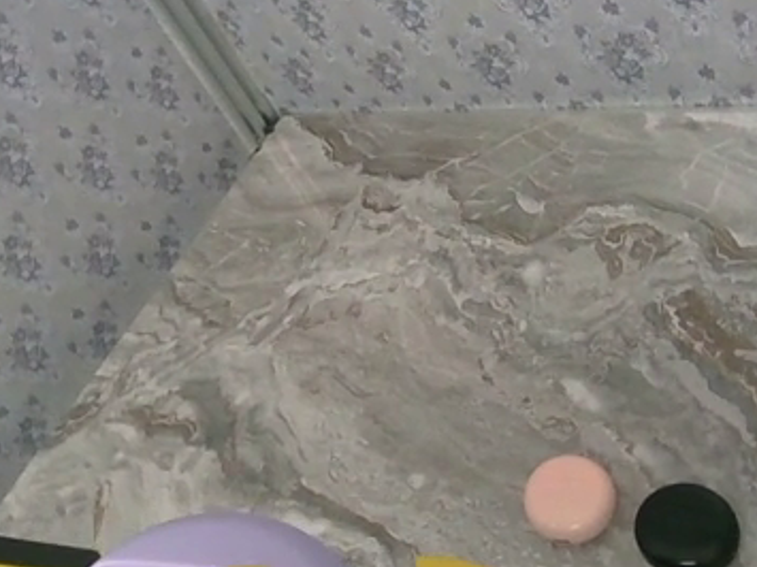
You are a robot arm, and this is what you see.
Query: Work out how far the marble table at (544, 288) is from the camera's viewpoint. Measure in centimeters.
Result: I'd say 57.5 cm.
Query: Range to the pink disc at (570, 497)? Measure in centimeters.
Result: 44.8 cm or so.
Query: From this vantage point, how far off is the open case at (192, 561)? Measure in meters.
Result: The open case at (192, 561) sits about 0.131 m away.
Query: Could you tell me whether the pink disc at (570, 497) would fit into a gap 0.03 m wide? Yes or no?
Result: no
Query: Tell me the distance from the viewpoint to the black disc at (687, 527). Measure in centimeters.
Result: About 40.8 cm from the camera.
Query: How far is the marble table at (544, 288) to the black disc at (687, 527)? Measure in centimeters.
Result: My estimate is 20.6 cm.
